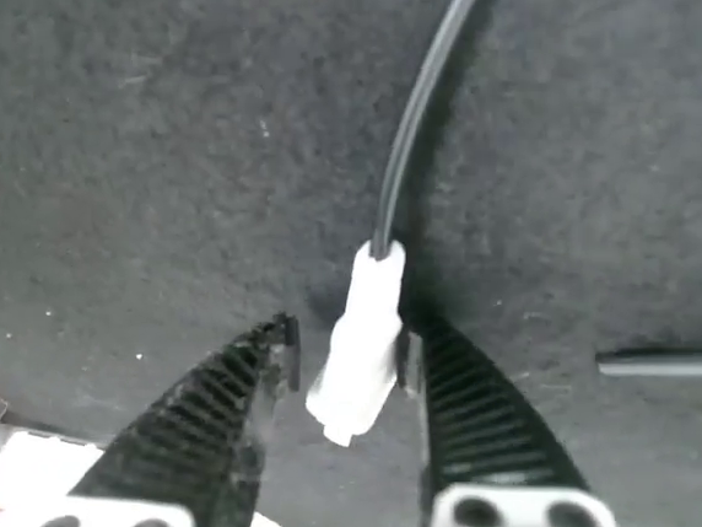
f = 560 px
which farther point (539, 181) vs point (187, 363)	point (187, 363)
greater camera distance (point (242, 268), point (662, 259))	point (242, 268)
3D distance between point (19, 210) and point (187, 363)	5.7 centimeters
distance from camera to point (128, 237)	12.0 centimeters
